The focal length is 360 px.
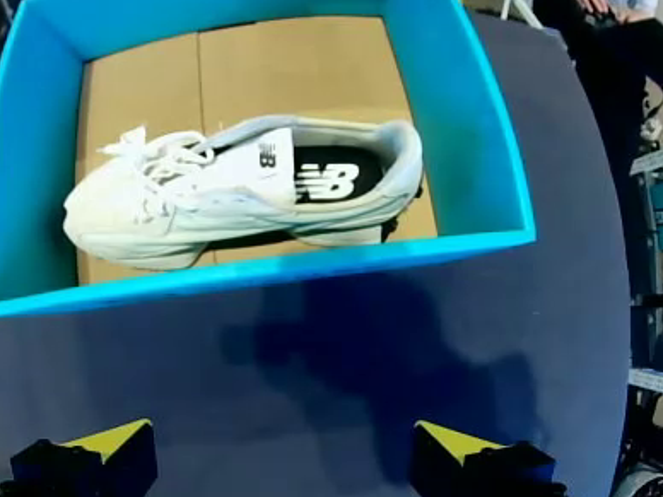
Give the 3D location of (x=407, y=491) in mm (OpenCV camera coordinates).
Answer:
(88, 247, 307)

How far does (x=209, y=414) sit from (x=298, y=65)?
1.180 ft

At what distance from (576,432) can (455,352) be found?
9.38 inches

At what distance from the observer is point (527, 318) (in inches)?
13.62

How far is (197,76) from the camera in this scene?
33.0 centimetres

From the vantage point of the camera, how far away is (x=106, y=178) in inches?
9.61

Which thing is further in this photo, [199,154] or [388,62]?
[388,62]

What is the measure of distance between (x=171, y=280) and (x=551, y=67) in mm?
552

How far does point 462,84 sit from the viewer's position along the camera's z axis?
24.9 centimetres

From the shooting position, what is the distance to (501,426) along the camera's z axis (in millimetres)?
328

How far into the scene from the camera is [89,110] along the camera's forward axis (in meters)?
0.310

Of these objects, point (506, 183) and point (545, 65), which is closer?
point (506, 183)

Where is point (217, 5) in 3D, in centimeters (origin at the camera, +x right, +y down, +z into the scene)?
(-10.7, -26.2, 30.4)

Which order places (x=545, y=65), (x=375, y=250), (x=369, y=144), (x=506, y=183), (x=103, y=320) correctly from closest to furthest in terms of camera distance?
(x=375, y=250), (x=506, y=183), (x=369, y=144), (x=103, y=320), (x=545, y=65)

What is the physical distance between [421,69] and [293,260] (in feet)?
0.810

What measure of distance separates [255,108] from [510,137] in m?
0.234

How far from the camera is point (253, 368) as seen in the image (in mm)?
305

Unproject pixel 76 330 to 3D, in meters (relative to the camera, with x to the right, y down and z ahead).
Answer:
(-0.253, 0.075, 0.285)

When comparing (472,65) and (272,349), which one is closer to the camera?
(472,65)

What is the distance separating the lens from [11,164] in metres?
0.196

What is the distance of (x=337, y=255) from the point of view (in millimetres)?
185

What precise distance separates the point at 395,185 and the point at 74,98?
0.352 meters

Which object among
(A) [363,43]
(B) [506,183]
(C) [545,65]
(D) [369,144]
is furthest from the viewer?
(C) [545,65]
